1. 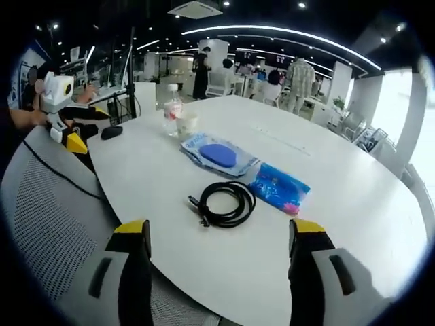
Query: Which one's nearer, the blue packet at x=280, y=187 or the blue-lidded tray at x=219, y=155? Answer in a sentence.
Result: Weighing the blue packet at x=280, y=187 against the blue-lidded tray at x=219, y=155 for camera distance, the nearer is the blue packet.
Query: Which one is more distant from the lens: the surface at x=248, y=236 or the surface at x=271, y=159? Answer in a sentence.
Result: For the surface at x=248, y=236 versus the surface at x=271, y=159, the deeper object is the surface at x=271, y=159.
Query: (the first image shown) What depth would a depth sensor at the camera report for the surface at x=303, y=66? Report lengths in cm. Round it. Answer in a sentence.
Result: The depth of the surface at x=303, y=66 is 175 cm.
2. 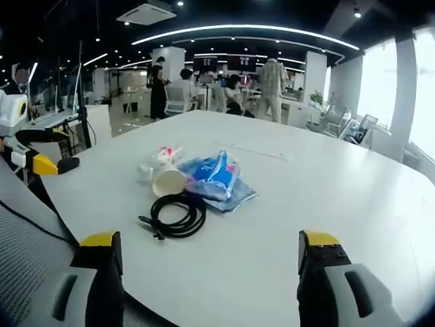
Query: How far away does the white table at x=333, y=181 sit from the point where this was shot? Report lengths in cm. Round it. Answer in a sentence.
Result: The white table at x=333, y=181 has a depth from the camera of 45 cm.
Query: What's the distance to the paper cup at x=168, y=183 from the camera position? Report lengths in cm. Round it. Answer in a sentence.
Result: Seen from the camera, the paper cup at x=168, y=183 lies at a depth of 35 cm.
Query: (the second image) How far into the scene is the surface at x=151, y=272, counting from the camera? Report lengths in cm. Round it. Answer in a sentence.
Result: The surface at x=151, y=272 appears at a camera distance of 19 cm.
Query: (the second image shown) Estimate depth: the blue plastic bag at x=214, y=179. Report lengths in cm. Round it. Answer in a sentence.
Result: Measured from the camera, the blue plastic bag at x=214, y=179 is 35 cm away.
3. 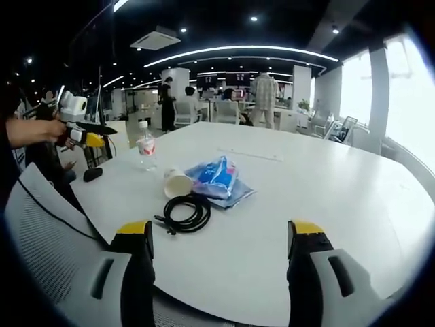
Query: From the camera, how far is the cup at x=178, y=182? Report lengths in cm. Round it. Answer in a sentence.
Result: In camera coordinates, the cup at x=178, y=182 has a depth of 35 cm.
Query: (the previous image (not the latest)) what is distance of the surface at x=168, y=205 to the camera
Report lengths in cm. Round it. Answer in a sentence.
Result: The depth at the surface at x=168, y=205 is 33 cm.
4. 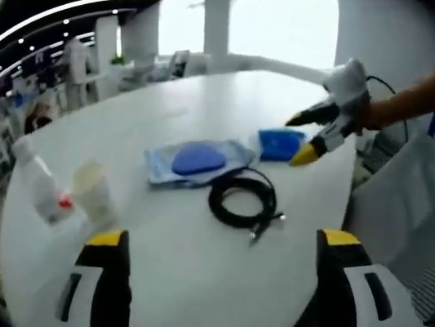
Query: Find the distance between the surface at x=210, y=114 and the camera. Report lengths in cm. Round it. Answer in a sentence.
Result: From the viewpoint of this photo, the surface at x=210, y=114 is 59 cm away.
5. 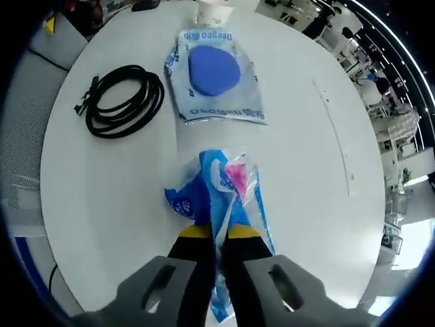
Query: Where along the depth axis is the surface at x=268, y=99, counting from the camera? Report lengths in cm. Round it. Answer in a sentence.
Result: The distance between the lens and the surface at x=268, y=99 is 20 cm.
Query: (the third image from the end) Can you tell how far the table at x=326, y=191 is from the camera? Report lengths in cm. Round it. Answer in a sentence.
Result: The z-distance from the camera to the table at x=326, y=191 is 37 cm.
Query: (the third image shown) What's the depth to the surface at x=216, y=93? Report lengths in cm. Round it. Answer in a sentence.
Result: Looking through the camera, the surface at x=216, y=93 is about 356 cm away.
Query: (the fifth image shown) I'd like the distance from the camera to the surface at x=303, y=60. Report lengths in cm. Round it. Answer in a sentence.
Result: The surface at x=303, y=60 lies at roughly 30 cm from the camera.
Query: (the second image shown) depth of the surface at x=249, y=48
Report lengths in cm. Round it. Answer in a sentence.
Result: Relative to the camera, the surface at x=249, y=48 sits at a depth of 486 cm.
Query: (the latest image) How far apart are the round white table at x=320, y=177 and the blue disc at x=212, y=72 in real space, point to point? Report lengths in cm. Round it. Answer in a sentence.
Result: The segment joining the round white table at x=320, y=177 and the blue disc at x=212, y=72 has a length of 23 cm.
